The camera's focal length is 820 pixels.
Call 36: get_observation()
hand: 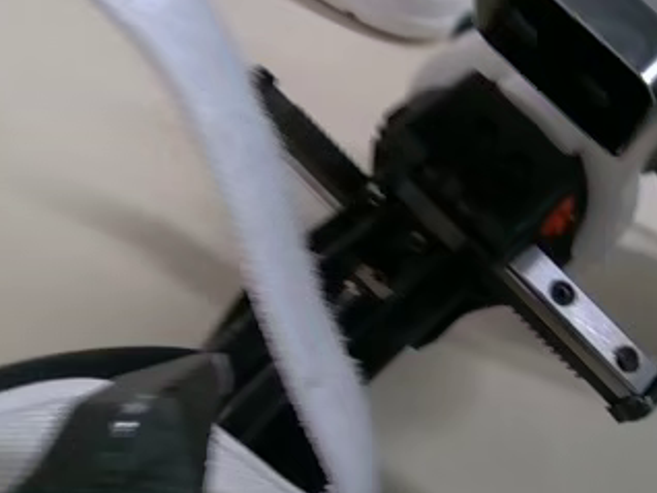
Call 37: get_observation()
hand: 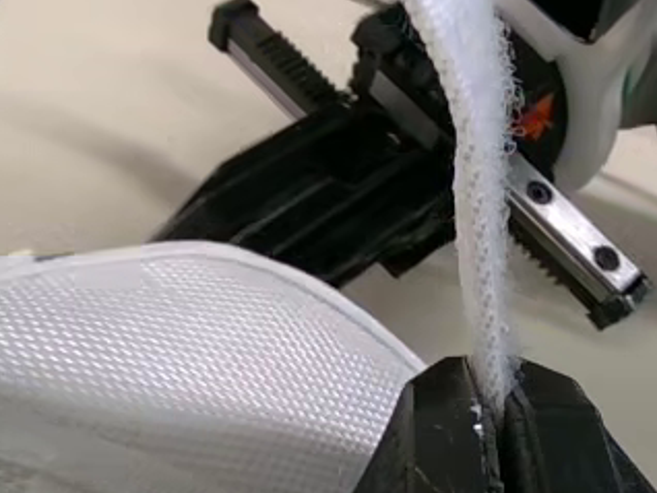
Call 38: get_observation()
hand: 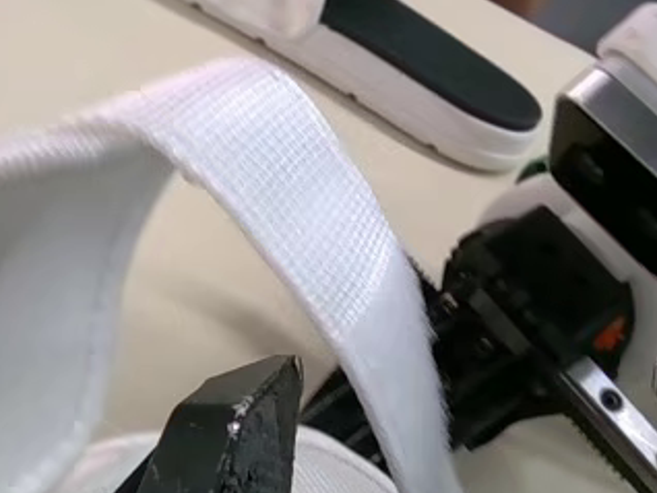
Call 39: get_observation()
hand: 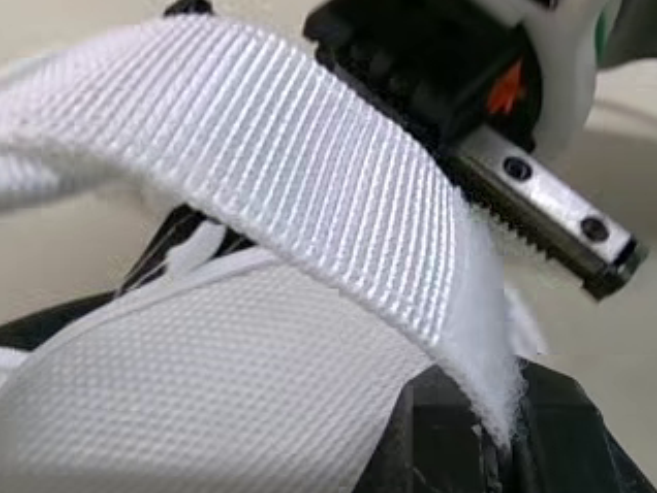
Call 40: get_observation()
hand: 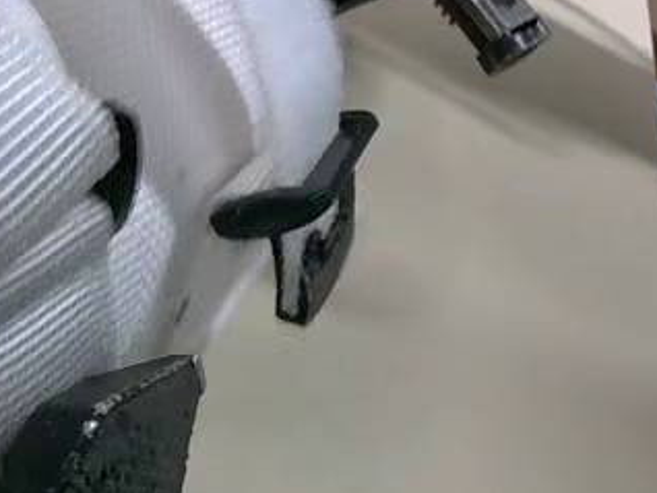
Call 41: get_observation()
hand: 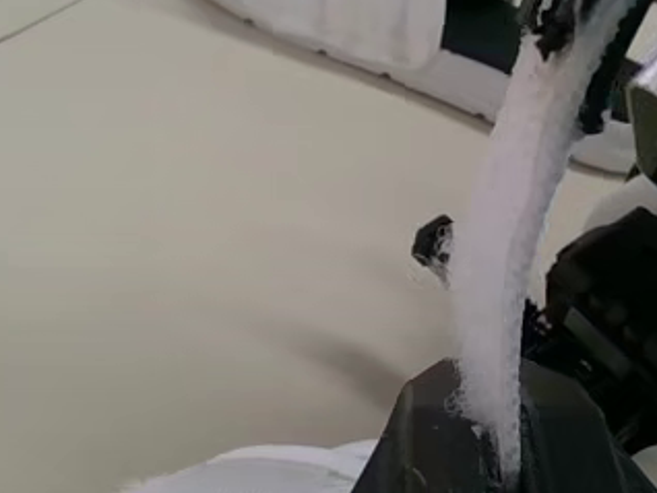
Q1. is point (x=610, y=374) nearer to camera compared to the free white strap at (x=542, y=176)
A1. No

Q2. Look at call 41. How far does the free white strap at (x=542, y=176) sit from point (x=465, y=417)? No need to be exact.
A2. Approximately 23 millimeters

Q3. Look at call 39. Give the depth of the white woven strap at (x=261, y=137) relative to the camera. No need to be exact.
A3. Approximately 73 millimeters

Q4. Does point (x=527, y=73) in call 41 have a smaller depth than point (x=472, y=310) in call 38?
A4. Yes

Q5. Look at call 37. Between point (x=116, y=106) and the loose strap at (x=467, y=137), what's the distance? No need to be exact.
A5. Approximately 175 millimeters

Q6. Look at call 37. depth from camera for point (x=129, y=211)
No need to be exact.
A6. Approximately 206 millimeters

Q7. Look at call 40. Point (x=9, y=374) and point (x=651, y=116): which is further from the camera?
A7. Point (x=651, y=116)

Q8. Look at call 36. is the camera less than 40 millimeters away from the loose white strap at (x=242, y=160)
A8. No

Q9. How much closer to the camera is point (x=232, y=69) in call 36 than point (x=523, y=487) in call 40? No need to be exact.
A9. 78 millimeters

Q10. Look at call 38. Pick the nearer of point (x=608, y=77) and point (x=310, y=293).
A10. Point (x=310, y=293)

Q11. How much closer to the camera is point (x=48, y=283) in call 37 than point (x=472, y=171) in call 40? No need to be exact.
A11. 107 millimeters

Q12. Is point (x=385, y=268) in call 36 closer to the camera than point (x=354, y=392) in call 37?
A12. No

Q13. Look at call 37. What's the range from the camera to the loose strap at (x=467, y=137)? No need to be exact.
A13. Approximately 78 millimeters

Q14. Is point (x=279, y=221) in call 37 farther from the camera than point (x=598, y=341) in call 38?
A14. No

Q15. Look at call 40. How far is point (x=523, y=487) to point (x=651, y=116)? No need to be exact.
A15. Approximately 178 millimeters

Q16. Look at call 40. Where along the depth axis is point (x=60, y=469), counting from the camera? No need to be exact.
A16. Approximately 66 millimeters

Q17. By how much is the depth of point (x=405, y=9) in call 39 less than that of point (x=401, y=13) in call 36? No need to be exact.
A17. 184 millimeters

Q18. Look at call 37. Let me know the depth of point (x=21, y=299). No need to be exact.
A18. Approximately 108 millimeters

